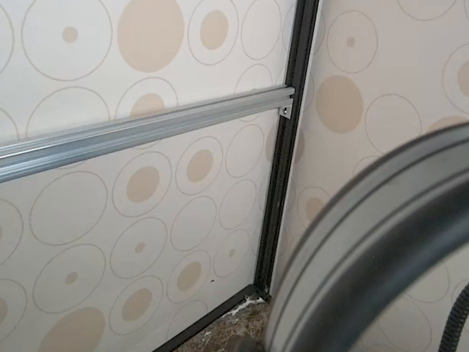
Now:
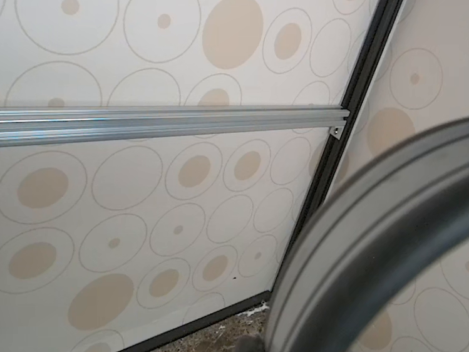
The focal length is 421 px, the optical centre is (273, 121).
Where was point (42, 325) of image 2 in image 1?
out of view
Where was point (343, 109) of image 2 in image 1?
[288, 87]
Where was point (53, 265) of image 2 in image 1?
[6, 317]
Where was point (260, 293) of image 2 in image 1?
[242, 289]
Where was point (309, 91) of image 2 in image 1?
[248, 77]
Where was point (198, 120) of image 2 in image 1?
[133, 131]
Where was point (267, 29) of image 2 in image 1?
[188, 21]
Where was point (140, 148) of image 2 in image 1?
[76, 173]
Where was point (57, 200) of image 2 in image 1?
out of view
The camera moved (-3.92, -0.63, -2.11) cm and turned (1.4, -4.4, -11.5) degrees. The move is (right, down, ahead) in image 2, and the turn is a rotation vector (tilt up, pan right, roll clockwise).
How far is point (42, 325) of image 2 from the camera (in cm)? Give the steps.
Same point in image 1: out of view, so can't triangulate
Estimated depth ≈ 62.7 cm
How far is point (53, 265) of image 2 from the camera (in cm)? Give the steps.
Same point in image 1: (6, 317)
Lens distortion: small, but non-square pixels can throw off triangulation
Estimated depth ≈ 59.5 cm
